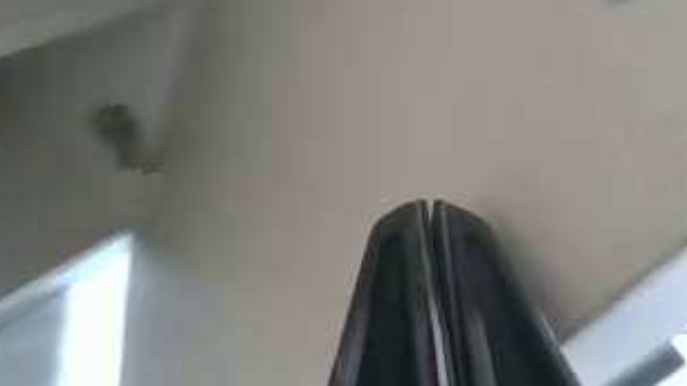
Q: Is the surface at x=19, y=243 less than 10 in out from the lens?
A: No.
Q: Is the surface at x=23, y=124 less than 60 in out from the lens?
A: Yes.
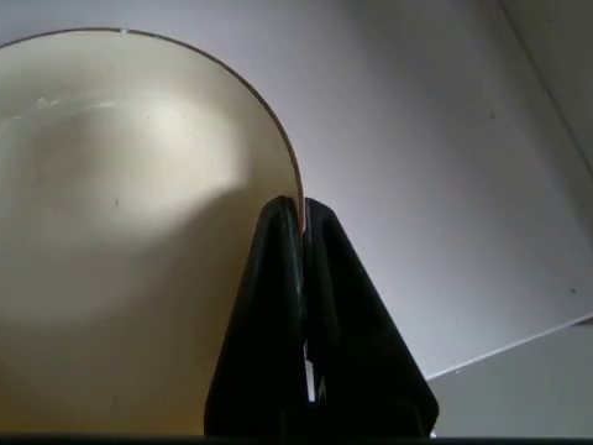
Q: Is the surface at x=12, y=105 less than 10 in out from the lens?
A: Yes.
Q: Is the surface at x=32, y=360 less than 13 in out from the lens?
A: Yes.
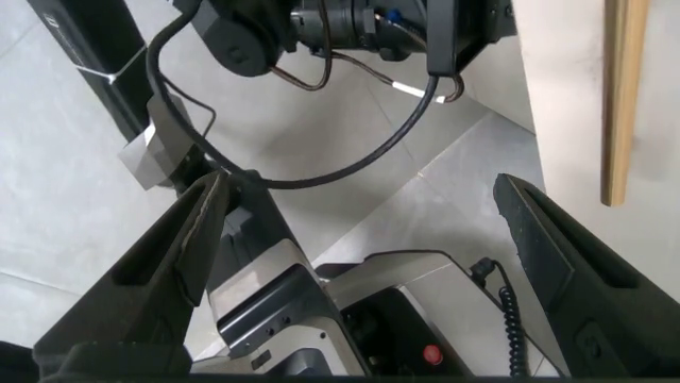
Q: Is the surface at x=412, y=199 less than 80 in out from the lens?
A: Yes.
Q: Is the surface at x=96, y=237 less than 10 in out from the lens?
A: No.
